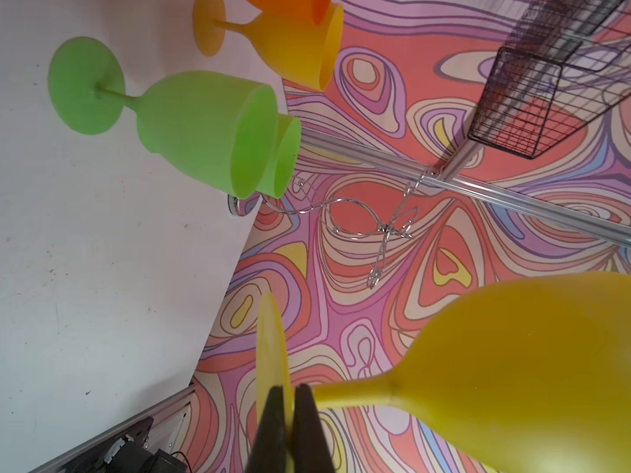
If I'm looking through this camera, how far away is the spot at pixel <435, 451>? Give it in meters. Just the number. 0.725
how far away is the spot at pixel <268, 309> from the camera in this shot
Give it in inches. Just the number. 4.6
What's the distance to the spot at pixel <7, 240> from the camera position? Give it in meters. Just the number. 0.214
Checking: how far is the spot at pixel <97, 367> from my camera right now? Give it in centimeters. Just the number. 36.5
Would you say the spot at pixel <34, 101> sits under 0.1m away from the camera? No
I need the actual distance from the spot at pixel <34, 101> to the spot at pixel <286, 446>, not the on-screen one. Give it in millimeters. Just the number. 287
